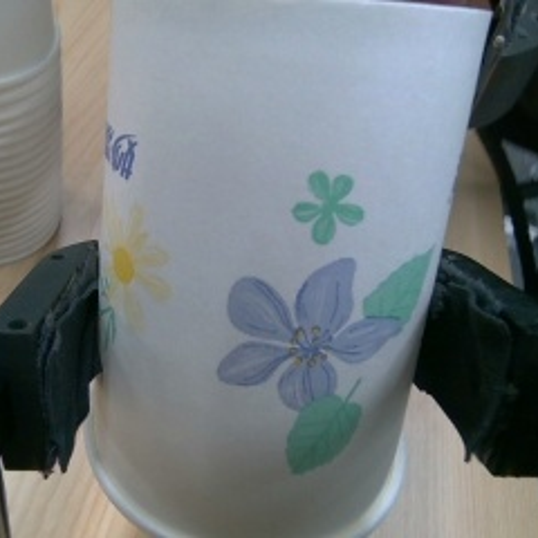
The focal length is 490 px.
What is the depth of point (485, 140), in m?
0.37
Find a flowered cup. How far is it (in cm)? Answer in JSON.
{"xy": [285, 131], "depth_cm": 6.0}
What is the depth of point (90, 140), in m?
0.28
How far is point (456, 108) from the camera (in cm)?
6.5
